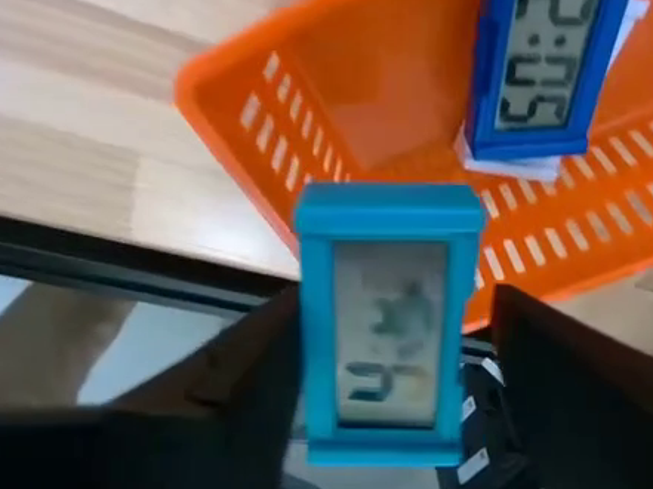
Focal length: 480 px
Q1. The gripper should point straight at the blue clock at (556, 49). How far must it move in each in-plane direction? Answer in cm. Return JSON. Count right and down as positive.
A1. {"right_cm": 4.5, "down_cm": -5.4}

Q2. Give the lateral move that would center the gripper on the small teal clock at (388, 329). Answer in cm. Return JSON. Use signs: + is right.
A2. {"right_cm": -0.5}

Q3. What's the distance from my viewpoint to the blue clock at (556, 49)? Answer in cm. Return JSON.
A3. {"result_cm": 13.6}

